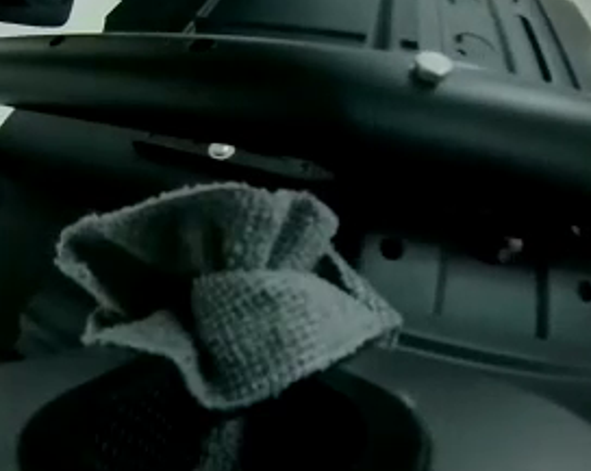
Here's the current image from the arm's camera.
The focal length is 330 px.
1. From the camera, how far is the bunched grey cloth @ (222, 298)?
8.1 cm
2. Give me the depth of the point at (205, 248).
8.7 cm
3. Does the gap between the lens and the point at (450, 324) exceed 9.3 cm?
yes
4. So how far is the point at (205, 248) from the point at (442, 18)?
23.5 cm
